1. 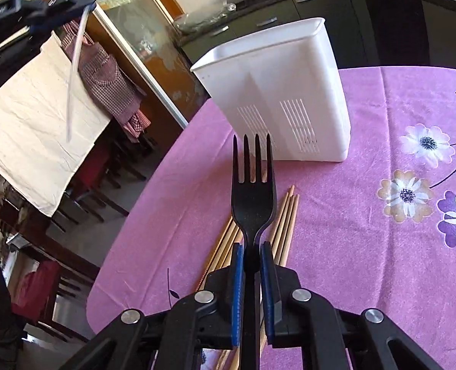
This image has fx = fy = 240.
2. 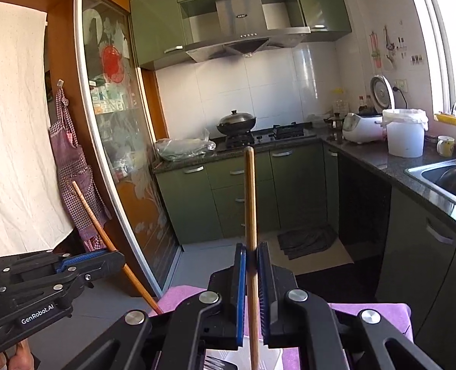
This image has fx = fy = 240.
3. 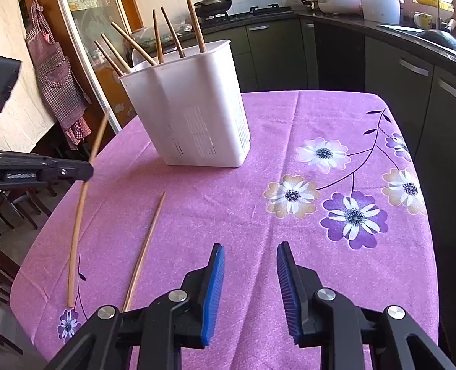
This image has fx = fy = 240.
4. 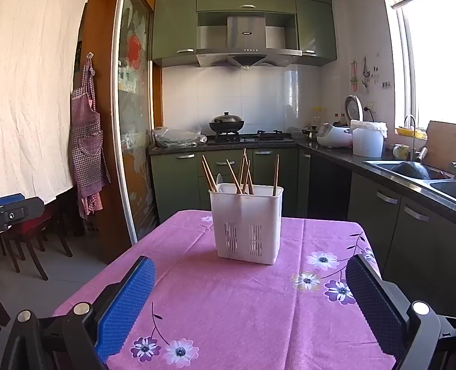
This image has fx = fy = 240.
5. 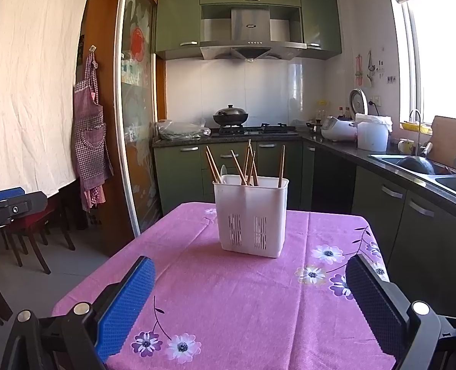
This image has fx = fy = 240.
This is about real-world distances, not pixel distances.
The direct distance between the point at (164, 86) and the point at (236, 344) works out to 2.411 m.
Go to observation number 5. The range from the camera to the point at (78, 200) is 2.035 m.
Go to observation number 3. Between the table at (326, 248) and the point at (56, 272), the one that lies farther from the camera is the point at (56, 272).
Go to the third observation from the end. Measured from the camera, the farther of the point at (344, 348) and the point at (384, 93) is the point at (384, 93).
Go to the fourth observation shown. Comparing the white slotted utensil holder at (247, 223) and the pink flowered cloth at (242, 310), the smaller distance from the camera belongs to the pink flowered cloth.
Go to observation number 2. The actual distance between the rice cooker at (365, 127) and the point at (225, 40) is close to 1.095 m.
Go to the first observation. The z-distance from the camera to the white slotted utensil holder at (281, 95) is 0.210 m.
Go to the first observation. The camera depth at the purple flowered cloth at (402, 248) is 0.159 m.
